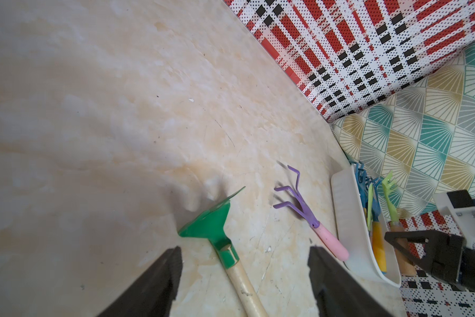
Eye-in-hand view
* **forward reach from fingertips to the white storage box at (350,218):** 8.9in
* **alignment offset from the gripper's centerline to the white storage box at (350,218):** 9.1in right; 7.9in down
